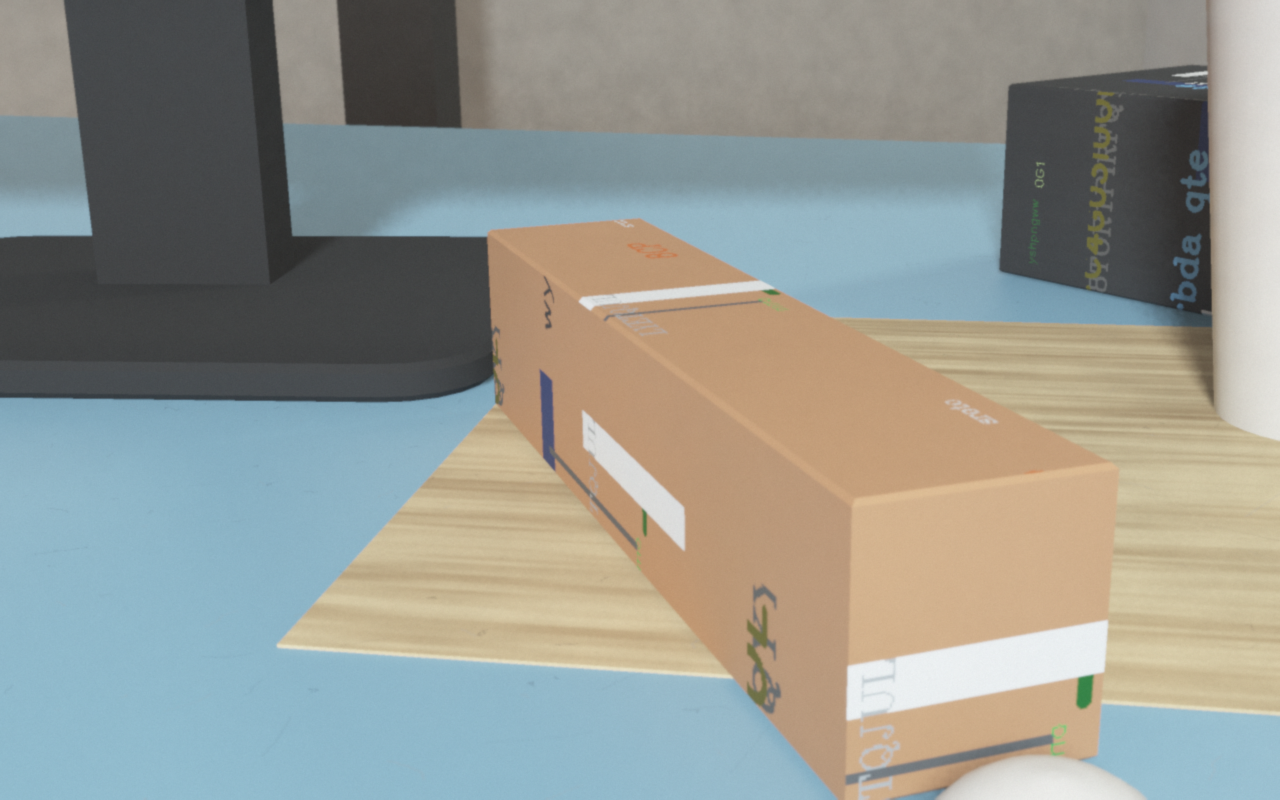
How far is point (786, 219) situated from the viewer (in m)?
0.624

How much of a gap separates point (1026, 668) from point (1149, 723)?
3.2 centimetres

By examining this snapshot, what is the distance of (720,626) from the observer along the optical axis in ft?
0.808

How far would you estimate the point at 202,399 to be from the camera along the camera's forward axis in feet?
1.303

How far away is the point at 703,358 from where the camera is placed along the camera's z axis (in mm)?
260

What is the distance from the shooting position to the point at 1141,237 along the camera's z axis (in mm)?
473

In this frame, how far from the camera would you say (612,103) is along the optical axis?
3.388 meters

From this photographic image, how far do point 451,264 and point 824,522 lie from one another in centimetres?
31.8

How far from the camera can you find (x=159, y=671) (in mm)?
252

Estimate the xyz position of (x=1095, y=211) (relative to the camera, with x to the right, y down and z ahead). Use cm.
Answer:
(14.2, -5.9, 48.5)

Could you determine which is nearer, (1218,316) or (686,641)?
(686,641)

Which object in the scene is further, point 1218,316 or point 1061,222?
point 1061,222

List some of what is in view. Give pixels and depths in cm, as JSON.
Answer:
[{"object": "box", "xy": [815, 505], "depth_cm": 20.6}]

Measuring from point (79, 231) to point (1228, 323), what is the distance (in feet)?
1.481

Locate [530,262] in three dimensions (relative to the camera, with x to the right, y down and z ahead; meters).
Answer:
(-0.024, -0.030, 0.338)

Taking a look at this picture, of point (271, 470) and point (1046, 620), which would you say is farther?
point (271, 470)

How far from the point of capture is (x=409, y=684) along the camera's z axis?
246mm

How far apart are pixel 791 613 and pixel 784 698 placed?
0.014 m
